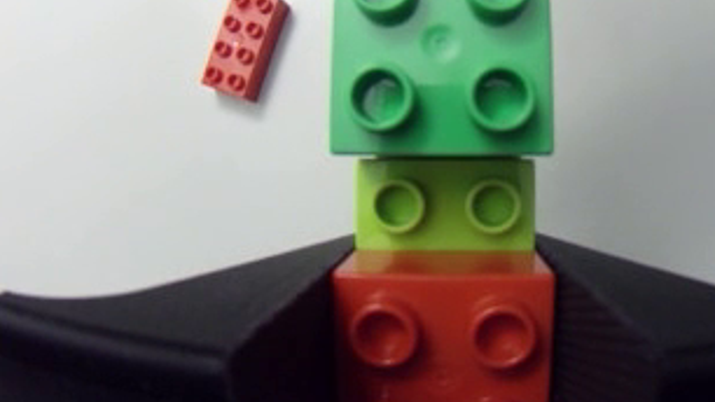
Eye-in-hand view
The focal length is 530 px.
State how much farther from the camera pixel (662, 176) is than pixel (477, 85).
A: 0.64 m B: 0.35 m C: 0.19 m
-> C
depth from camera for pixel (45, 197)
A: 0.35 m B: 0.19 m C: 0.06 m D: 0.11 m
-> A
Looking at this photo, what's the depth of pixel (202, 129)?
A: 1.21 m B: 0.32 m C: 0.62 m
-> B
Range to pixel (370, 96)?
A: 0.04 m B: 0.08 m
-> B
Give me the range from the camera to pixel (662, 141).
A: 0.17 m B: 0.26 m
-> B
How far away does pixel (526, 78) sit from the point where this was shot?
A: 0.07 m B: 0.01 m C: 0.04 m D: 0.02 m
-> A
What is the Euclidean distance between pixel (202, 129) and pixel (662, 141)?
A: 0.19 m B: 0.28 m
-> B
